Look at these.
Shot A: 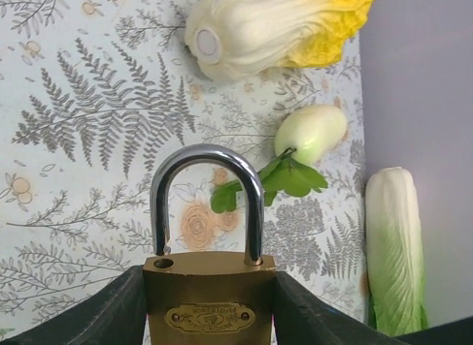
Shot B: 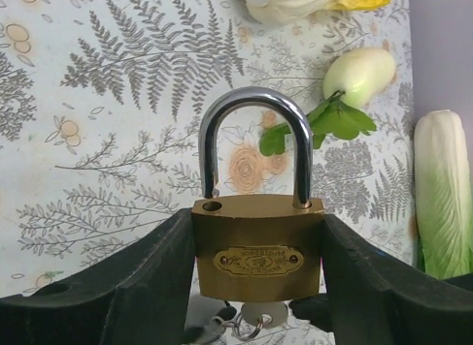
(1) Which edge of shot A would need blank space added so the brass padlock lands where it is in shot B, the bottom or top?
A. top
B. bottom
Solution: B
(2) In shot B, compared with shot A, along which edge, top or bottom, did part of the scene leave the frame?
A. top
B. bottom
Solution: A
